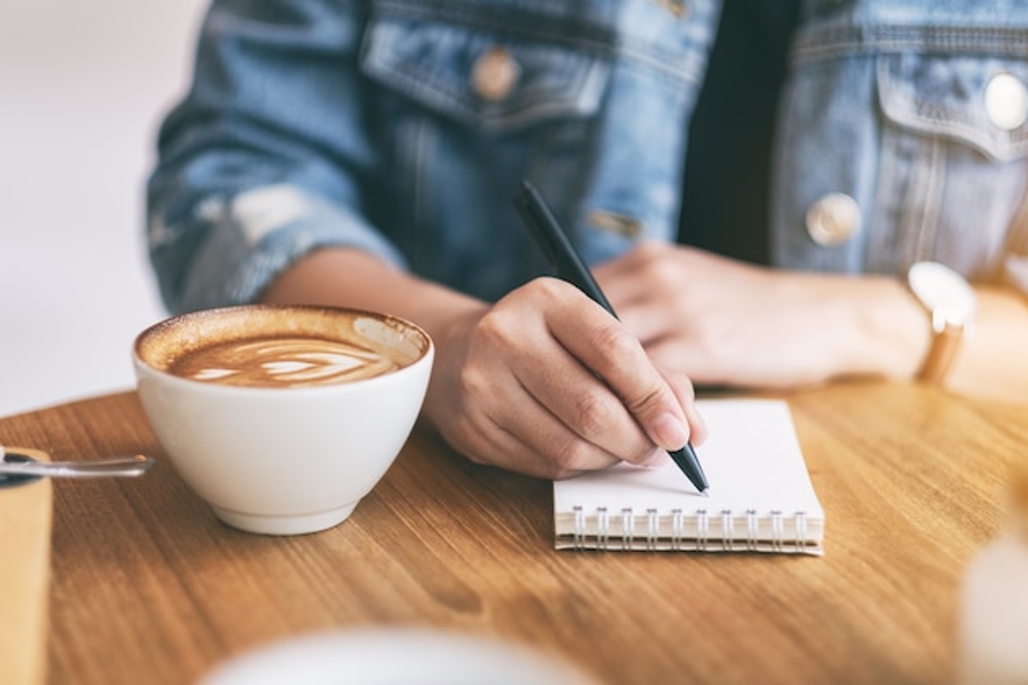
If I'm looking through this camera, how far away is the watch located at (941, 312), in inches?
30.5 in
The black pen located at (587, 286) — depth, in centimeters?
62.8 cm
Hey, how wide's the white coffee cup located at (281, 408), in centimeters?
8.9 cm
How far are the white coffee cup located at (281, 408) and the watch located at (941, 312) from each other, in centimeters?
37.3 cm
